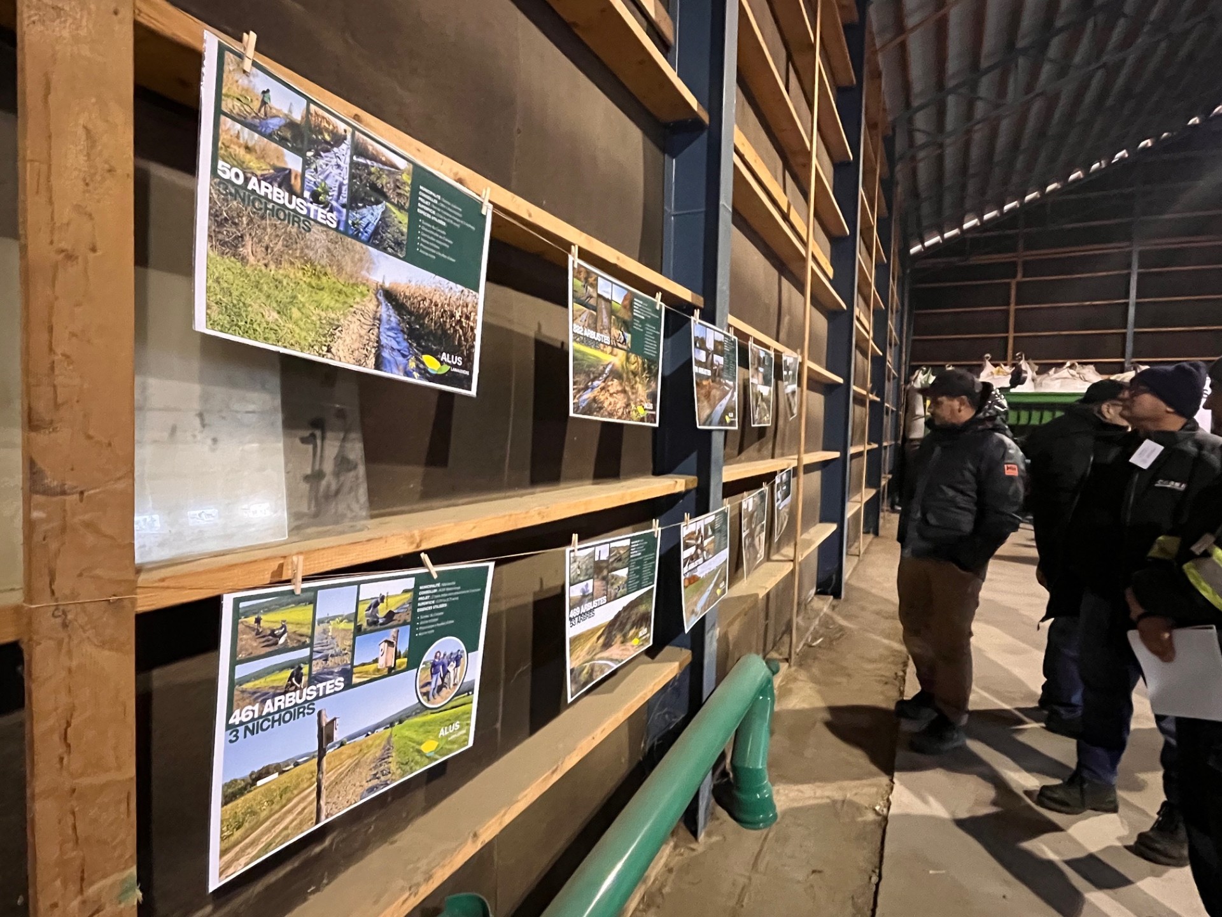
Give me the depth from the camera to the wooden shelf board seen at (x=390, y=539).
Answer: about 1.38 metres
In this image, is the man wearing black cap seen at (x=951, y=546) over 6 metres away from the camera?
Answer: no
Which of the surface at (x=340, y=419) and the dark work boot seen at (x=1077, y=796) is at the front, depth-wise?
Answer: the surface at (x=340, y=419)
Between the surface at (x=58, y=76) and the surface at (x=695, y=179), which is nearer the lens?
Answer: the surface at (x=58, y=76)
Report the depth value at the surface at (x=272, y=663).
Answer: about 1.20 metres
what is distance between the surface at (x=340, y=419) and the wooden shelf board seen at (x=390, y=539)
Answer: about 0.26 metres
